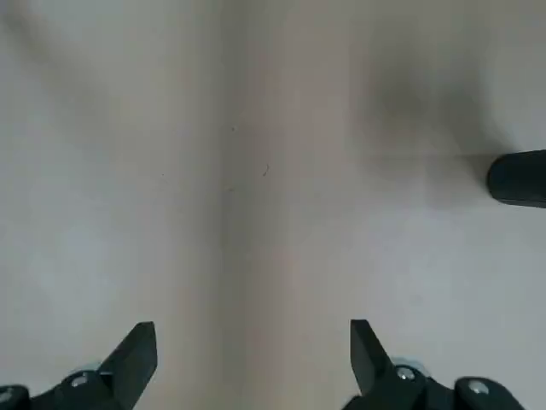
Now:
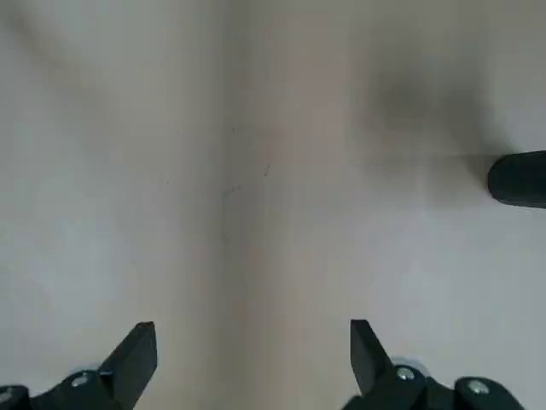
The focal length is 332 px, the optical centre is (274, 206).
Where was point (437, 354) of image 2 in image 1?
[436, 355]
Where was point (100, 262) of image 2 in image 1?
[99, 262]
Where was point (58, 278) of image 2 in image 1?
[57, 278]
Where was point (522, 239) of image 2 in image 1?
[522, 239]
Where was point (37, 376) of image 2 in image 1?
[37, 376]
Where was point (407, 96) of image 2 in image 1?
[406, 95]
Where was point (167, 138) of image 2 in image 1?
[166, 139]
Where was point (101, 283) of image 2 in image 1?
[100, 283]
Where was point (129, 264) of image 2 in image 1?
[128, 264]
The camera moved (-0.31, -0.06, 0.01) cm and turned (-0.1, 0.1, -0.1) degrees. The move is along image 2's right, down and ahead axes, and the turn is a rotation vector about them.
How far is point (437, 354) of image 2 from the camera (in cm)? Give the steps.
Match in image 1: (436, 355)
Lens distortion: small
Corrected for the turn = (436, 355) rotated by (0.1, -0.1, 0.1) degrees = (435, 354)
Parallax in x = 435 - 437 = -2 px, too small to triangulate
Estimated depth ≈ 63.8 cm
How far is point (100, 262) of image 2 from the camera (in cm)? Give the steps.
Match in image 1: (99, 262)
Lens distortion: small
Corrected for the turn = (99, 262) rotated by (0.1, -0.1, 0.1) degrees = (98, 261)
Parallax in x = 98 - 100 = -2 px, too small to triangulate
Estimated depth ≈ 62.9 cm
